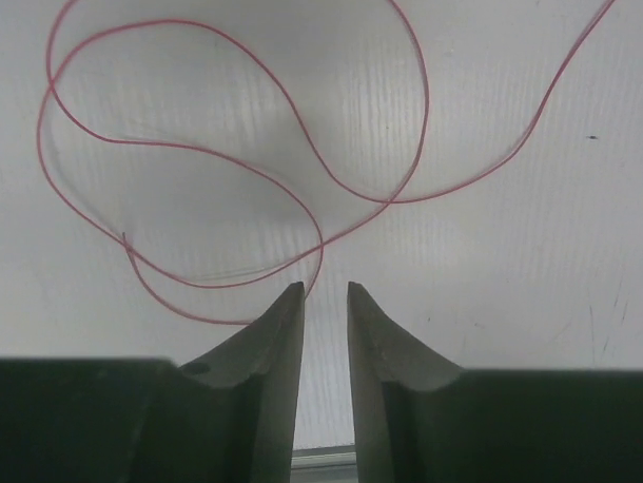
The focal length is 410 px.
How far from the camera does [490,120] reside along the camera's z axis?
0.195 meters

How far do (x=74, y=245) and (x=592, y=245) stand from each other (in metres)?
0.273

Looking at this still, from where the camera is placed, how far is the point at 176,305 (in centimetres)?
22.1

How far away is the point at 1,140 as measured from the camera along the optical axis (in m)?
0.190

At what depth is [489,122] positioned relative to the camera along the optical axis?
0.641 feet

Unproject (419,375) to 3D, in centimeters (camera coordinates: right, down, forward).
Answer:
(1.7, 2.3, 7.0)

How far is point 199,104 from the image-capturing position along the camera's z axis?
0.189 metres

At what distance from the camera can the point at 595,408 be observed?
31 mm

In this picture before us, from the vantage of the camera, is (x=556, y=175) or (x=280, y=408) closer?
(x=280, y=408)

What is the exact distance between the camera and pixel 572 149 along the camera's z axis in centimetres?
20.1

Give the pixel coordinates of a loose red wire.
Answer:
[240,172]

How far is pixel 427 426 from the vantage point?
4.7 centimetres

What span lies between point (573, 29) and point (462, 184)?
0.083 m

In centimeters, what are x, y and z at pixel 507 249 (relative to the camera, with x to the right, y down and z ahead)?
(10.0, 0.4, 21.7)

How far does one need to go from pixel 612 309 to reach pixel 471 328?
83 millimetres

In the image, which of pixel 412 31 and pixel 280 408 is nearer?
pixel 280 408

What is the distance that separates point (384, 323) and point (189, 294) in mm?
145

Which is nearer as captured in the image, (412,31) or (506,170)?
(412,31)
